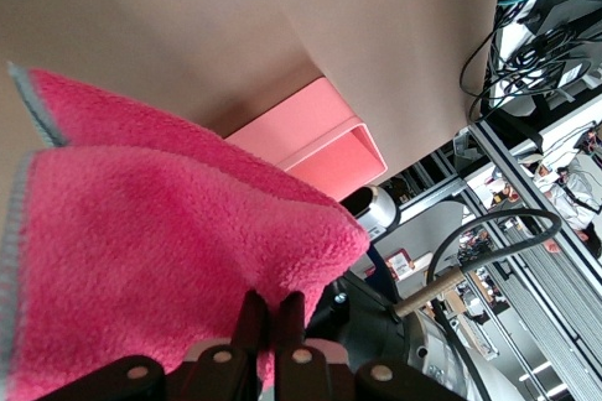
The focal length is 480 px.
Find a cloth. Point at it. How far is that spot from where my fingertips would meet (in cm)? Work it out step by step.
Where the fingertips would meet: pixel (273, 319), depth ≈ 16.4 cm
Cloth: pixel (146, 224), depth ≈ 16.4 cm
Forward = object depth - fingertip depth = 16.4 - 16.4 = 0.0 cm
Right of the fingertips ≈ -4.3 cm
Down from the fingertips ≈ -3.2 cm
Straight-line distance = sqrt(forward^2 + right^2 + down^2) = sqrt(0.0^2 + (-4.3)^2 + (-3.2)^2) = 5.4 cm
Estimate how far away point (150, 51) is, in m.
0.508
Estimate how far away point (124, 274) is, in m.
0.156
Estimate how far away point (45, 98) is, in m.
0.183
